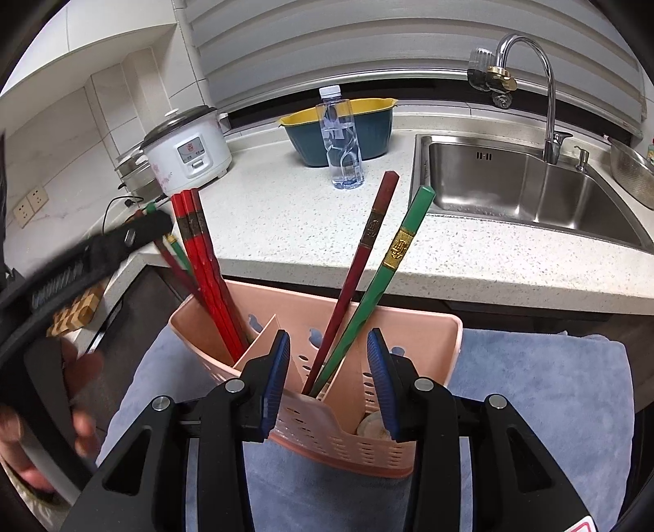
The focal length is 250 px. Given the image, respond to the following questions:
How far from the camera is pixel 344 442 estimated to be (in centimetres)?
13.3

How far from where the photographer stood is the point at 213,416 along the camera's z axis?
0.061m

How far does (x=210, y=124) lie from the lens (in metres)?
0.545

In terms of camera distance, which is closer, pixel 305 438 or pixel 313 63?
pixel 305 438

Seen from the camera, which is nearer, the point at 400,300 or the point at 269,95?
the point at 400,300

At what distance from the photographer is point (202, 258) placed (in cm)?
17.3

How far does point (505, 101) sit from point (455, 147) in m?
0.275

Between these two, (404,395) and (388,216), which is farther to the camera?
(388,216)

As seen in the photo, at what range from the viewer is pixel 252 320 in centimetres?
19.9

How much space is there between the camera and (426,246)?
0.281 metres

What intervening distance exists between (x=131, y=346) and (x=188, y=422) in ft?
1.951

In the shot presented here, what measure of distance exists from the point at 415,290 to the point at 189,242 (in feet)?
0.760

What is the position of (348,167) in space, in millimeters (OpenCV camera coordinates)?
(33, -175, 388)

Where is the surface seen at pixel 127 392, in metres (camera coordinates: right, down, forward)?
(-0.318, 0.186, 0.272)

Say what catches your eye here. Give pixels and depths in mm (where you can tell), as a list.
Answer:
- steel sink (527,184): 513 mm
- water bottle (341,139)
- rice cooker (186,149): 519 mm
- green chopstick (388,266)
- white counter (286,221): 380 mm
- blue towel (531,389): 173 mm

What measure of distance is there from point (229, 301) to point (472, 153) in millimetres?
678

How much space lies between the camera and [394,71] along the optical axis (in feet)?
1.763

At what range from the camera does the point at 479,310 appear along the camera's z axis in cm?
26.2
